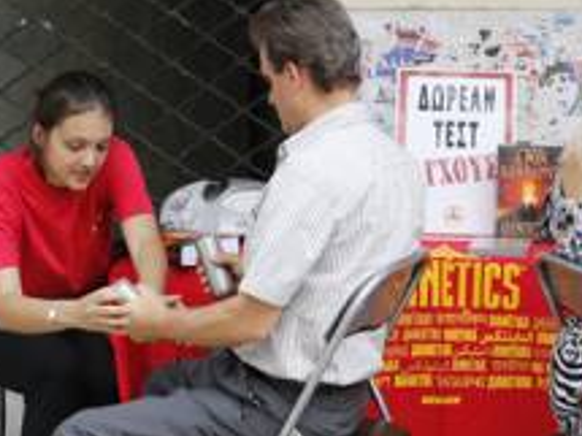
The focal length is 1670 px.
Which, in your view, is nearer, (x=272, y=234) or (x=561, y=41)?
(x=272, y=234)

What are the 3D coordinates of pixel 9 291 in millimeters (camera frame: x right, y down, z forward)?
(-671, 175, 3991)

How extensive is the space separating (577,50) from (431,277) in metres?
1.13

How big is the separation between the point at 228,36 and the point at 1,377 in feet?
19.5

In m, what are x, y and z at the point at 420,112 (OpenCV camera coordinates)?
(0.39, -0.31, 4.97)

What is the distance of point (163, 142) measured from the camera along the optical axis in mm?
9138

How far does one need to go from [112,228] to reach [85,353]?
15.9 inches

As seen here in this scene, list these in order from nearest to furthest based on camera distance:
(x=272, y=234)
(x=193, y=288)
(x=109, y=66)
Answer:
(x=272, y=234)
(x=193, y=288)
(x=109, y=66)

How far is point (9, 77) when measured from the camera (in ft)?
24.5

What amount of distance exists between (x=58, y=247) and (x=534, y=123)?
154 cm

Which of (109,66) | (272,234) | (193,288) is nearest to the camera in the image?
(272,234)

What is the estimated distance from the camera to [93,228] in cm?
438

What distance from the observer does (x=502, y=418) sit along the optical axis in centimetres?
432

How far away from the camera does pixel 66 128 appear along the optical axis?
162 inches

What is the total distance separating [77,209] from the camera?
4330mm

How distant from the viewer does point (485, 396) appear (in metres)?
4.32

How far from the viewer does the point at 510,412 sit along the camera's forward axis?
14.2ft

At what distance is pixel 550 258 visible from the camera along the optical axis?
3.76m

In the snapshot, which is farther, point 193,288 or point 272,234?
point 193,288

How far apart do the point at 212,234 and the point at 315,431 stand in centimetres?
91

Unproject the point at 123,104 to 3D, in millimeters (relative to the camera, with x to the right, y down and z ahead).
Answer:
(-861, -583, 8604)

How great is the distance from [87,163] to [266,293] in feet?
2.86
